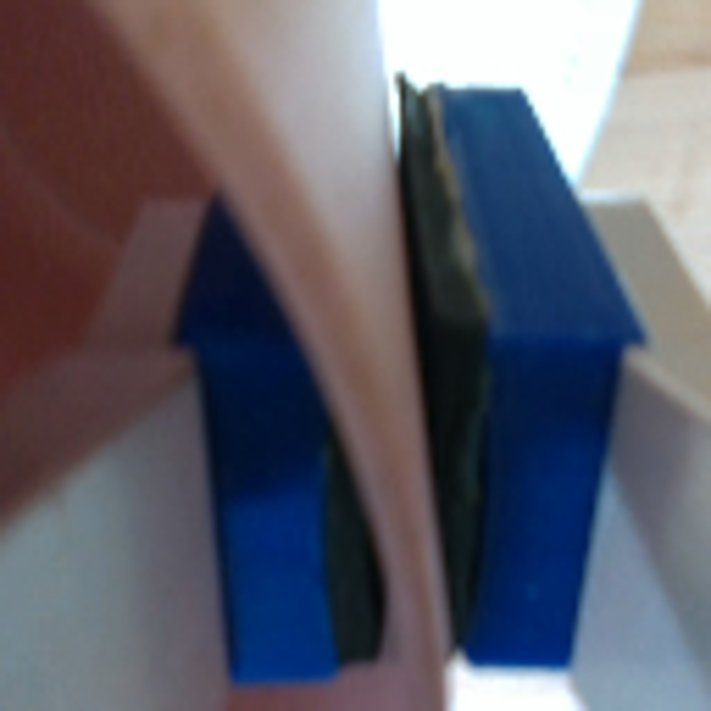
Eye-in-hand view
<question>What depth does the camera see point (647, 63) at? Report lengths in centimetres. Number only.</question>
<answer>34.1</answer>
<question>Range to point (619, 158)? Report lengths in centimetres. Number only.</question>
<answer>36.1</answer>
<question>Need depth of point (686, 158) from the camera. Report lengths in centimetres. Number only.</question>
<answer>36.2</answer>
